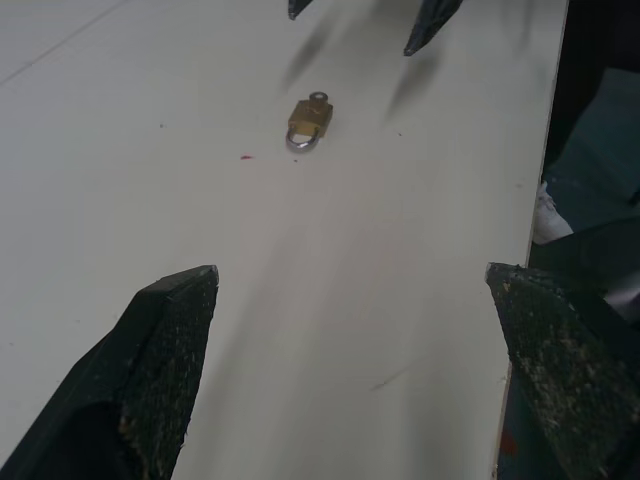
Not the pixel distance, the real one: how far is the point at 324,331 from the point at 304,152?

11.2 centimetres

How far off is the point at 300,321 from whoever took this picture?

17.3 centimetres

Please report the distance between the lens and the point at 278,233.

20.1 centimetres

how much further is the point at 564,18 than the point at 304,152 from the cam

7.0 centimetres

